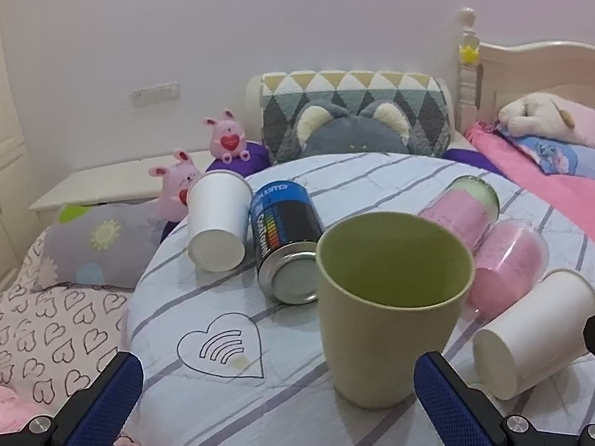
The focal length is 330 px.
From the camera's spot, on which side of the pink plastic cup located at (x=513, y=256) should I tell someone to look for the grey plush cat, right or left?
left

If the green cup located at (x=394, y=276) were nudged away from the picture's centre line, which way would it travel, right or left?
right

Comparing closeness to the camera, which of these claims is a mistake: the white paper cup located at (x=219, y=196) is nearer or the pink plastic cup located at (x=513, y=256) is nearer?
the white paper cup is nearer

If an editor dragged the two together until they overlapped, respecting occlusion by depth, which of the white paper cup located at (x=219, y=196) or the green cup located at (x=394, y=276) would stay fully visible?
the green cup

If the arm drove the camera straight at either of the pink plastic cup located at (x=513, y=256) or the grey plush cat at the same speed, which would leave more time to stop before impact?
the grey plush cat

If depth keying removed only the more distant of the grey plush cat and the green cup located at (x=394, y=276), would the green cup located at (x=394, y=276) stay in the picture?
yes

